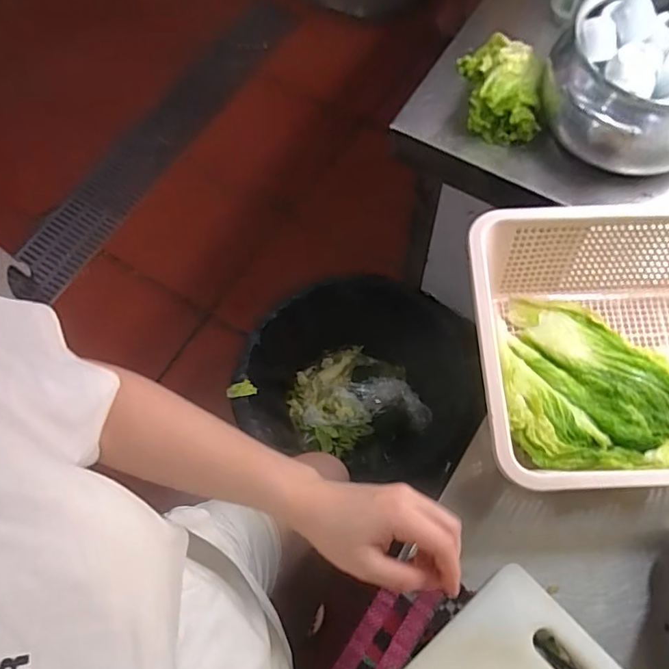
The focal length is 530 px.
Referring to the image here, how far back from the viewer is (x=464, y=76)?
2.492 ft

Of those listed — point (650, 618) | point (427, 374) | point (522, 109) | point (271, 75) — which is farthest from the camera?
point (271, 75)

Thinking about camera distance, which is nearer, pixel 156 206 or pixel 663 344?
pixel 663 344

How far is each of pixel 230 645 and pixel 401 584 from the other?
0.390 feet

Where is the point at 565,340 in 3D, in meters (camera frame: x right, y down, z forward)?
(0.230, 0.011, 0.524)

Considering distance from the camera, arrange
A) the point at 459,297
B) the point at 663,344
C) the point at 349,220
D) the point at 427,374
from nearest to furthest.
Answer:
the point at 663,344, the point at 459,297, the point at 427,374, the point at 349,220

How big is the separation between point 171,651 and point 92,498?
78 millimetres

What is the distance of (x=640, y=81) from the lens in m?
0.61

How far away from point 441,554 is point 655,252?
374 mm

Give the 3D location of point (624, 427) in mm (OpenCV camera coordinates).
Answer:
(267, 89, 469)

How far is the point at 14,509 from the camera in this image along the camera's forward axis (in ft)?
0.65

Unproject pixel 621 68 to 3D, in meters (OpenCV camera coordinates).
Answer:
(0.312, -0.277, 0.622)

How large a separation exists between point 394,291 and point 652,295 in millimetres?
553

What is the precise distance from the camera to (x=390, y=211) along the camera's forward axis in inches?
62.90

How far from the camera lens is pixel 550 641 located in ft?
1.32

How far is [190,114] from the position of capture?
190.0 cm

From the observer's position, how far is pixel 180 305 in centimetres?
157.9

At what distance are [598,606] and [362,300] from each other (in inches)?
30.18

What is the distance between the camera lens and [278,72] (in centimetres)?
186.6

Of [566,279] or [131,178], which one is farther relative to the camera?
[131,178]

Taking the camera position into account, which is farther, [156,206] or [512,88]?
[156,206]

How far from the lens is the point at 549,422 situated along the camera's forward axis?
457mm
